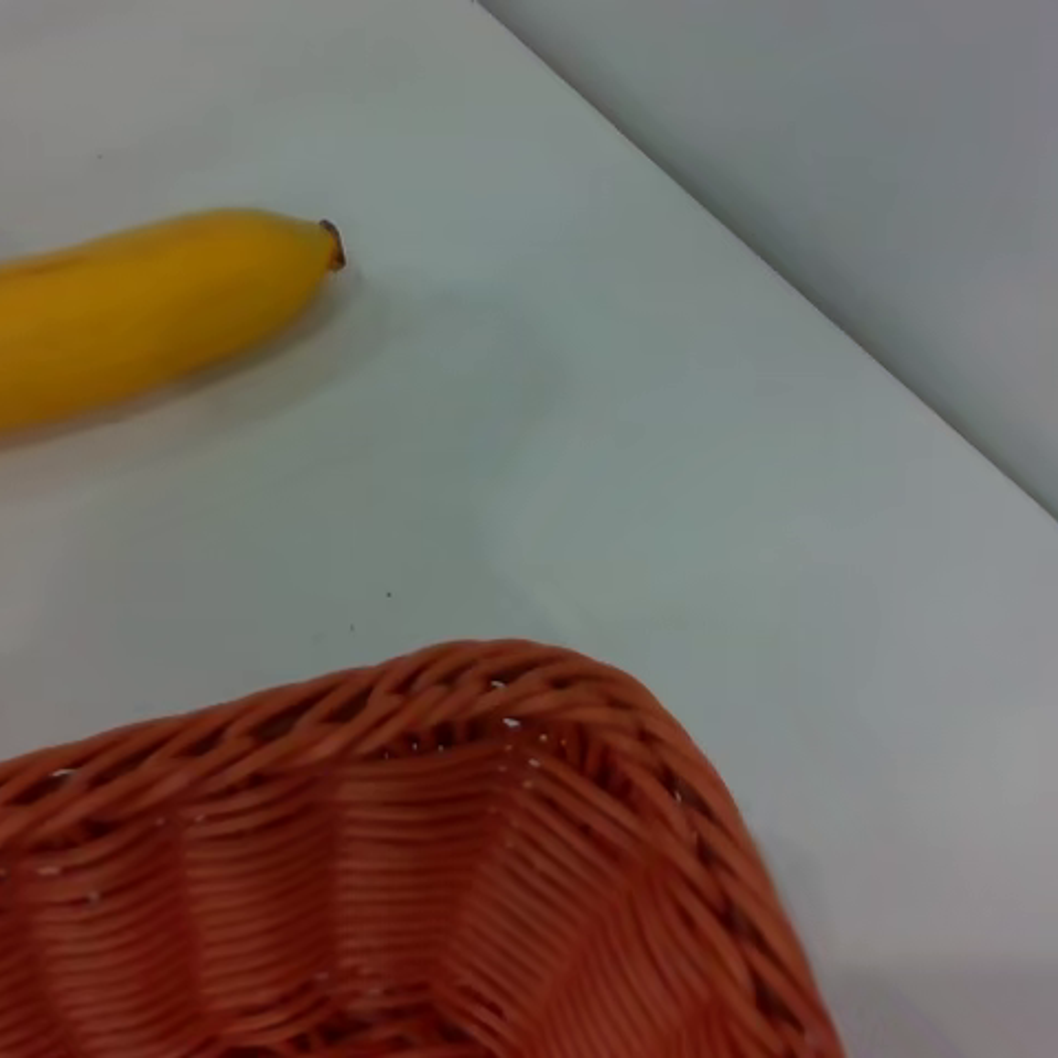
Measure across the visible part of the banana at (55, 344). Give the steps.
Real span ≈ 4.0 cm
Edge pixels: (40, 255), (69, 420)
Span in pixels = √((69 - 40)² + (420 - 255)²) = 168 px
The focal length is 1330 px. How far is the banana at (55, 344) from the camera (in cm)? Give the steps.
Distance from the camera = focal length · real span / span in pixels = 1330 · 4.0 / 168 = 31.7 cm
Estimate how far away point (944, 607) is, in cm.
33.9
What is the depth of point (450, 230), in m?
0.39
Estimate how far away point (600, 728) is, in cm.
21.6
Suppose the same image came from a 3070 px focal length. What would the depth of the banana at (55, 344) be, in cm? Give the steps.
Distance from the camera = focal length · real span / span in pixels = 3070 · 4.0 / 168 = 73.1 cm
